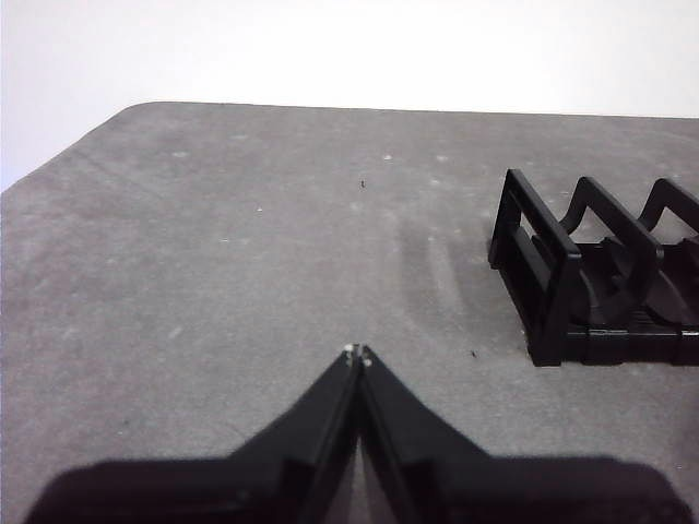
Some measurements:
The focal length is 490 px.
If I'm looking through this camera, how far away is the spot at pixel <646, 55>? 69.8 centimetres
which of the spot at pixel <330, 407> and the spot at pixel <579, 127> does the camera see from farther away the spot at pixel <579, 127>
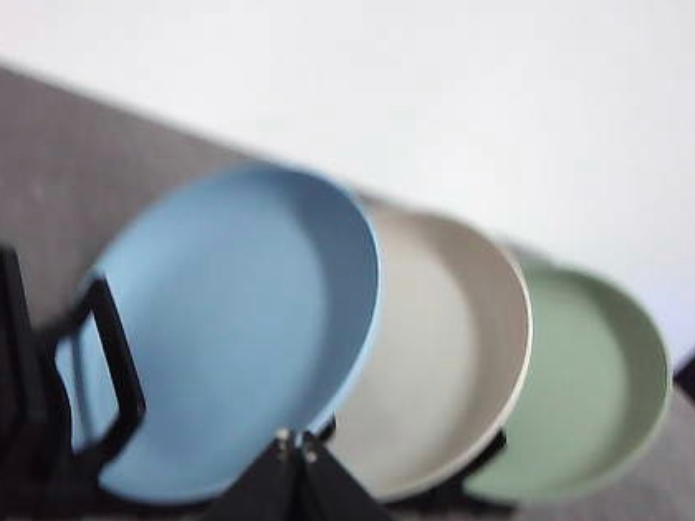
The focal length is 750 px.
If I'm looking through this camera, how far away is the spot at pixel <2, 429>? 32.9 centimetres
which of the spot at pixel <83, 258> and the spot at pixel <571, 242> does the camera see from farther away the spot at pixel <571, 242>
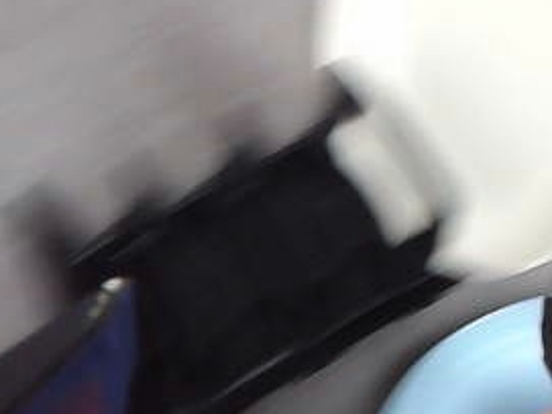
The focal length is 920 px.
If I'm looking through this camera, how far away is the spot at pixel <282, 47>? 57.9 centimetres
which of the spot at pixel <210, 247> and the spot at pixel <526, 153> does the camera see from farther away the spot at pixel <210, 247>
